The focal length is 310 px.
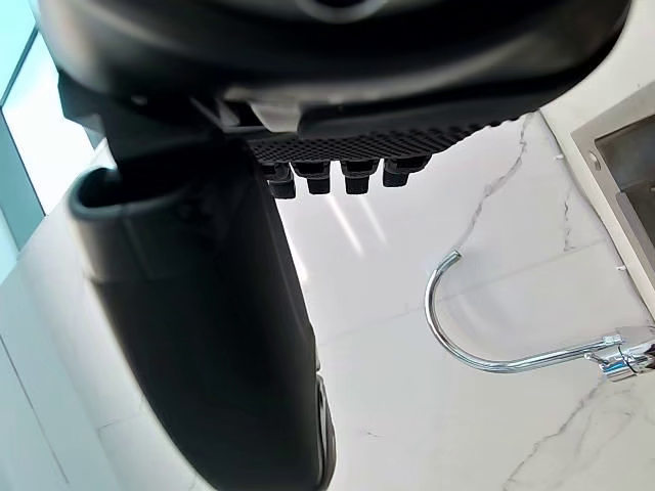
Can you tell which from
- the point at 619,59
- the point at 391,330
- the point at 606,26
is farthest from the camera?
the point at 391,330

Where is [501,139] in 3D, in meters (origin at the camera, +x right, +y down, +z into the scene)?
(0.297, -0.195, 0.549)

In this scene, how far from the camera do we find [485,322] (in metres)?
0.578

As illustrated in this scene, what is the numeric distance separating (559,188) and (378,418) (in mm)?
578

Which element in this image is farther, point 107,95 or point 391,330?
point 391,330

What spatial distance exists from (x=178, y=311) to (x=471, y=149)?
62.1cm

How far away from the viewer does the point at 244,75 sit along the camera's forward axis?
1.81 inches

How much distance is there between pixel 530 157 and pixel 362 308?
42.4 centimetres

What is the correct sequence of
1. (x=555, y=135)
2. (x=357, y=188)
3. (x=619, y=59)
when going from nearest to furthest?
1. (x=357, y=188)
2. (x=619, y=59)
3. (x=555, y=135)

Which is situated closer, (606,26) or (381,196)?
(606,26)

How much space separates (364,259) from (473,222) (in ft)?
0.736

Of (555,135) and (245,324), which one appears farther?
(555,135)

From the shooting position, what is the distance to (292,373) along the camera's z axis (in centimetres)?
6.5

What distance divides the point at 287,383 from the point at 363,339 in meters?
0.647

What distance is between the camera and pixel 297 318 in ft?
0.225

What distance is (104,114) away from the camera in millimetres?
47

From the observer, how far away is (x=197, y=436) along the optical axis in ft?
0.197

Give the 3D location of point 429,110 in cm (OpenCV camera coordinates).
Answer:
(1.7, -2.4, 5.4)

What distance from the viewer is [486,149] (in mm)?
560

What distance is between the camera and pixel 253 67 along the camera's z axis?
45mm

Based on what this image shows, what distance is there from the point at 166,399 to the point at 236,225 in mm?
34

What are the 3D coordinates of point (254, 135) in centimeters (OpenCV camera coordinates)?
(-1.6, -2.2, 6.1)

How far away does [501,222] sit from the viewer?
0.562 meters
